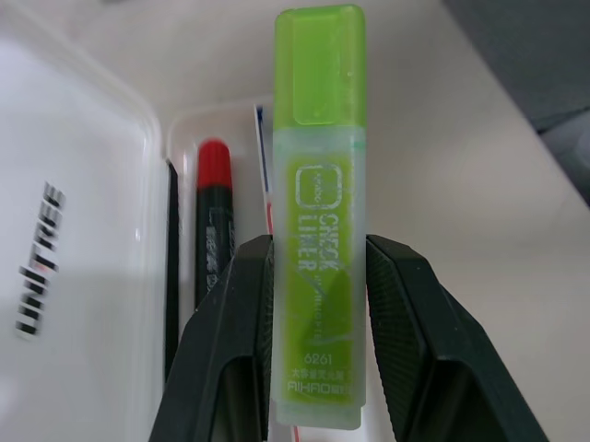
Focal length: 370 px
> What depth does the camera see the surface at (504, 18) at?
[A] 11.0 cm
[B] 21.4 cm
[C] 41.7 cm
[B]
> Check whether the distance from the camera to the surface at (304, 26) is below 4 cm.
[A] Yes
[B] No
[B]
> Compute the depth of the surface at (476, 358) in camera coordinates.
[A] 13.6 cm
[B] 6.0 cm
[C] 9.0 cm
[B]
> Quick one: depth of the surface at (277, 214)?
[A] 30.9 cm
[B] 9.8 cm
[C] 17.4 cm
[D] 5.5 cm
[B]
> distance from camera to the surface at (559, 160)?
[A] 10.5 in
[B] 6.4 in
[B]
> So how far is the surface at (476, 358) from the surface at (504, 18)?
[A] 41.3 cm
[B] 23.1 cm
[B]
